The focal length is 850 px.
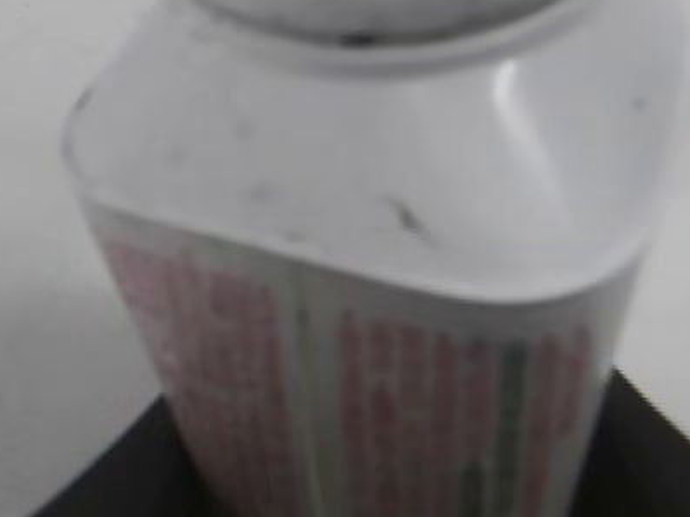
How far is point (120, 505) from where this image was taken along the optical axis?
8.5 cm

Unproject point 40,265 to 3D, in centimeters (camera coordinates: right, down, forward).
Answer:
(-7.1, 0.1, 20.3)

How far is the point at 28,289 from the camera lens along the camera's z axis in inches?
7.83

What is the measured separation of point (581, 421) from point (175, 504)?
0.047 metres

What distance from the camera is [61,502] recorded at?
0.087m

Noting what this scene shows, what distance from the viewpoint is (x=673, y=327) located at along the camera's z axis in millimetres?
177

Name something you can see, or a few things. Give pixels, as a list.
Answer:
- bottle [393,286]

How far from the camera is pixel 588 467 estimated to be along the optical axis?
10.2 cm

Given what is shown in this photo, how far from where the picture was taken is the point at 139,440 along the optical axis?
9.7cm

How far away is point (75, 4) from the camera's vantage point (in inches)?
10.73

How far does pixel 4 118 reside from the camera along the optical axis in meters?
0.237

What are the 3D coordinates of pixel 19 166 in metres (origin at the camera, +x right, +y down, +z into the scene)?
(-0.084, -0.024, 0.224)
